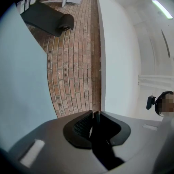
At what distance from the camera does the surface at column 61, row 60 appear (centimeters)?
52.8 cm
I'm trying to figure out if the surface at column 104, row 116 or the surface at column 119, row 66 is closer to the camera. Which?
the surface at column 104, row 116
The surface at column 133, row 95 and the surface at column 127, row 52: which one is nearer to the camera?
the surface at column 127, row 52
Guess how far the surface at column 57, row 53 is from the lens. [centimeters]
49.6 cm
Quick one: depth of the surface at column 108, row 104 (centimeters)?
72.3 cm
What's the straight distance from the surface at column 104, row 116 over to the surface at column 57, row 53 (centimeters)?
70.3 cm
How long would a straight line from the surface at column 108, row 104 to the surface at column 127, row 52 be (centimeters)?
109.0 cm
